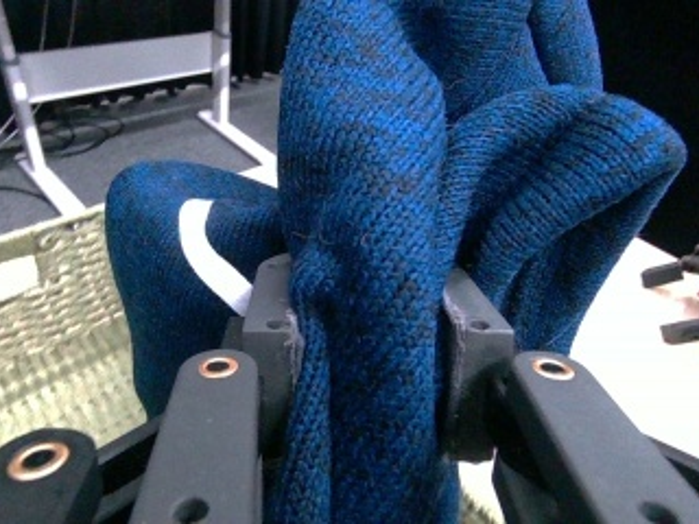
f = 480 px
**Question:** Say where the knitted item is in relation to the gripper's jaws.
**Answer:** between the jaws

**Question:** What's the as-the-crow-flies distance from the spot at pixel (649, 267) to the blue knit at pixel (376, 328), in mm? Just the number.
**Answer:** 600

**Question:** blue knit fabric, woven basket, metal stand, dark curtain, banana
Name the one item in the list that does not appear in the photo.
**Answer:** banana

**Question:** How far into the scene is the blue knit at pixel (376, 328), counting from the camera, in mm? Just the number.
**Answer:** 77

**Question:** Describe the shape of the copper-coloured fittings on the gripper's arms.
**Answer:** They are round rings with a dark hole in the middle.

